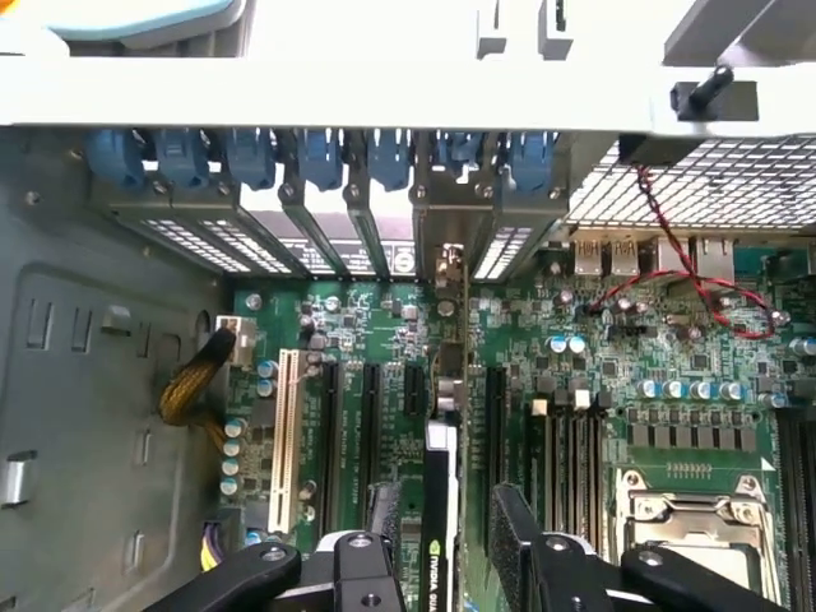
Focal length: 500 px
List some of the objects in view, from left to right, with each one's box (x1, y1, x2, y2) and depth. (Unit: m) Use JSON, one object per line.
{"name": "metal computer case", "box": [0, 130, 222, 611], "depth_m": 0.174}
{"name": "blue plastic clip", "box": [85, 129, 147, 190], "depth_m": 0.144}
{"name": "blue plastic clip", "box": [154, 129, 209, 189], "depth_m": 0.143}
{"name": "black and yellow cable", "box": [158, 328, 236, 450], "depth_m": 0.191}
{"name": "black and yellow cable", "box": [200, 537, 218, 571], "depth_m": 0.212}
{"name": "green motherboard", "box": [222, 250, 816, 612], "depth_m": 0.249}
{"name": "blue plastic clip", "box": [223, 129, 277, 191], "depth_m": 0.142}
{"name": "metal expansion slot cover", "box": [268, 349, 303, 534], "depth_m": 0.236}
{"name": "blue plastic clip", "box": [297, 129, 343, 191], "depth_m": 0.141}
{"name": "blue plastic clip", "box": [367, 130, 411, 191], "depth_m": 0.140}
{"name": "blue plastic clip", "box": [450, 133, 483, 164], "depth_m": 0.146}
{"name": "blue plastic clip", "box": [507, 131, 555, 194], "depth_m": 0.140}
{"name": "silver cpu socket", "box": [611, 469, 783, 604], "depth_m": 0.234}

